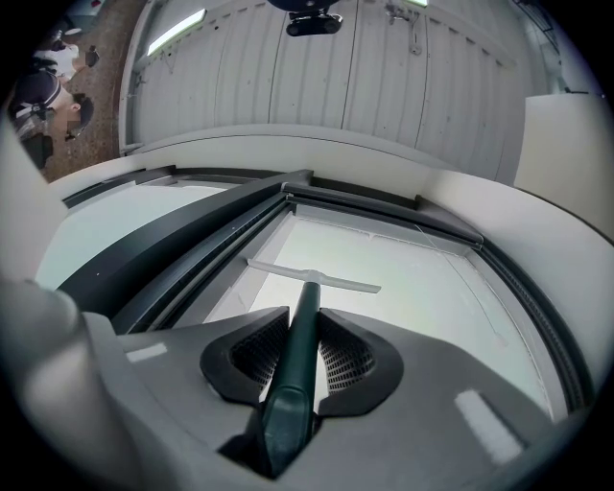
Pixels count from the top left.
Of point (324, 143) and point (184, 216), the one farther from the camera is point (324, 143).
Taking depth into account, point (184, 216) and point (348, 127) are 1.44 meters apart.
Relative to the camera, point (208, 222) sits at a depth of 0.19 meters.
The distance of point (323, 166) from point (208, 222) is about 1.04 meters.
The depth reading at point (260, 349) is 0.07 meters.
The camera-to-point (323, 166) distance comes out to 1.04 meters.
